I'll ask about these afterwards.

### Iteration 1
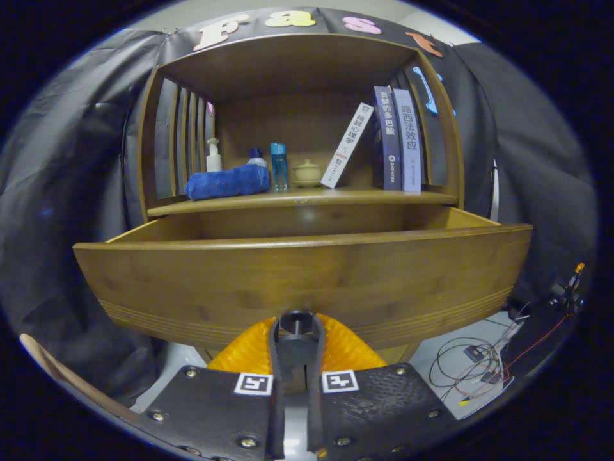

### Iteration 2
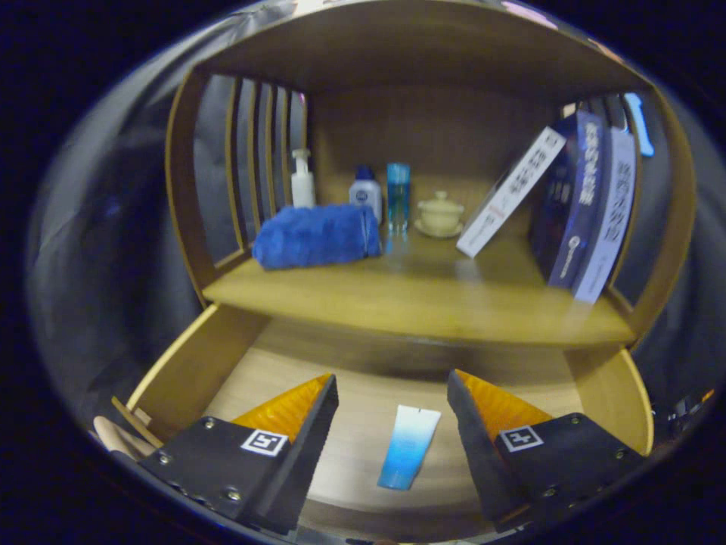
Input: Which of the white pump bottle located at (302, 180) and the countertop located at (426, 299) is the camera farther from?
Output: the white pump bottle
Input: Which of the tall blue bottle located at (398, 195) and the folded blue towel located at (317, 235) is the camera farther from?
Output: the tall blue bottle
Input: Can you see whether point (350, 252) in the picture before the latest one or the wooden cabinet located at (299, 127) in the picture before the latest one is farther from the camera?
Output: the wooden cabinet located at (299, 127) in the picture before the latest one
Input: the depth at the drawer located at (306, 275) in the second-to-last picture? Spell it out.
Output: one hundred thirty-two millimetres
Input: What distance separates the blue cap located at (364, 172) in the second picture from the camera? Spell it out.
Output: four hundred twenty-five millimetres
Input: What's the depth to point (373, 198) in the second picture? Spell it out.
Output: four hundred thirty-nine millimetres
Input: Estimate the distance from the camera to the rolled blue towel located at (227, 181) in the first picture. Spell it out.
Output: three hundred sixty-nine millimetres
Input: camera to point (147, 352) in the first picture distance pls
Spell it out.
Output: five hundred twenty-five millimetres
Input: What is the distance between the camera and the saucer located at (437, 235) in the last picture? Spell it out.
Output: four hundred millimetres
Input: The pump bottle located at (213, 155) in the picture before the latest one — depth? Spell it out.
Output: five hundred two millimetres
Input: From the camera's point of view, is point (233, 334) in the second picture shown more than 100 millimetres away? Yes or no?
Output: yes
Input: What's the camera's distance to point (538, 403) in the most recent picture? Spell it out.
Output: one hundred ninety-seven millimetres
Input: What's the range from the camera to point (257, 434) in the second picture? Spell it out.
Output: sixty-six millimetres
